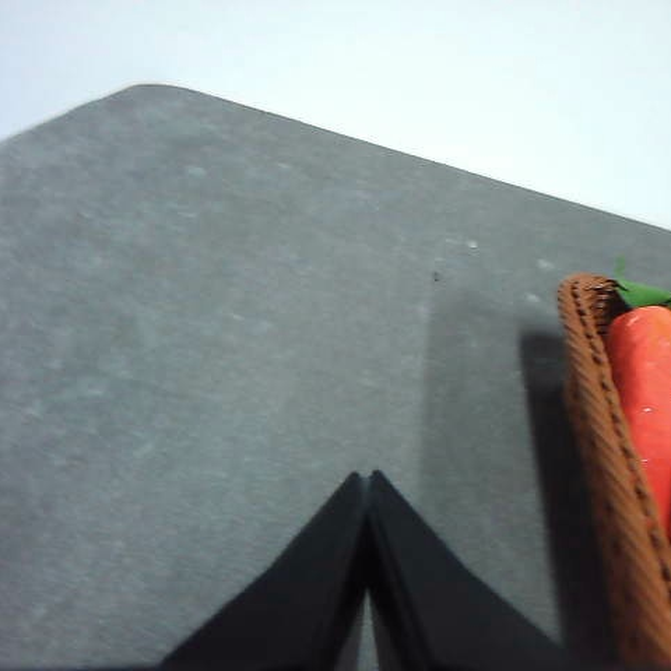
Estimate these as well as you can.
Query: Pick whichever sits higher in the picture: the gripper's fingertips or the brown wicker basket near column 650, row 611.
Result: The gripper's fingertips are higher in the picture.
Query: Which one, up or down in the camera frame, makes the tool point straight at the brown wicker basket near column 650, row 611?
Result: To point right at the brown wicker basket near column 650, row 611, the image-frame shift for the gripper is down.
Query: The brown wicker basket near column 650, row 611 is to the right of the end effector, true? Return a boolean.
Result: True
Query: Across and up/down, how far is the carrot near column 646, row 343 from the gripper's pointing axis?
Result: The alignment correction needed for the carrot near column 646, row 343 in gripper coordinates is 14.4 centimeters right and 4.8 centimeters down.
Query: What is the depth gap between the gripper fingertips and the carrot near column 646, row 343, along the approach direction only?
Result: Along the gripper's pointing direction, the carrot near column 646, row 343 lies ahead of the fingertips by 20.4 centimeters.
